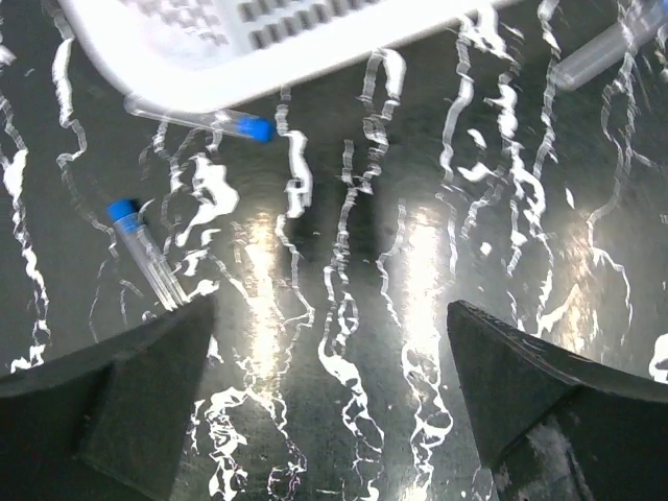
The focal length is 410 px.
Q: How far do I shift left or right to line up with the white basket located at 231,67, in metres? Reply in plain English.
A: I need to move sideways to line up with the white basket located at 231,67, and the move is 0.035 m to the left.
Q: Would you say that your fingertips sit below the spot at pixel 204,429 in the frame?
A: No.
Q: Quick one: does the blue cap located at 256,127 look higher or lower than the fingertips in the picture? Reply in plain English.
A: The blue cap located at 256,127 is higher in the picture.
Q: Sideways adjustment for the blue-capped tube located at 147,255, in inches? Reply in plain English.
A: Lining my fingers up with the blue-capped tube located at 147,255 takes a sideways move of 4.6 in to the left.
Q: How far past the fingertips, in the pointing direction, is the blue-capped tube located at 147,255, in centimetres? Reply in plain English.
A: The forward distance from the fingertips along the approach axis to the blue-capped tube located at 147,255 is 8.4 cm.
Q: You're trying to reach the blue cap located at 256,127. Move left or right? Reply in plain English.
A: In this image, the blue cap located at 256,127 sits on the gripper's left.
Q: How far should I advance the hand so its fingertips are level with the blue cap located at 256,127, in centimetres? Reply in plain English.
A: Ignoring sideways offset, the blue cap located at 256,127 is ahead of the fingertips along the gripper's axis by 12.6 cm.
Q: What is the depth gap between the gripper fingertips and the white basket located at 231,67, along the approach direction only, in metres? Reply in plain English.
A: Depth-wise, along the approach, the white basket located at 231,67 lies in front of the fingers by 0.059 m.
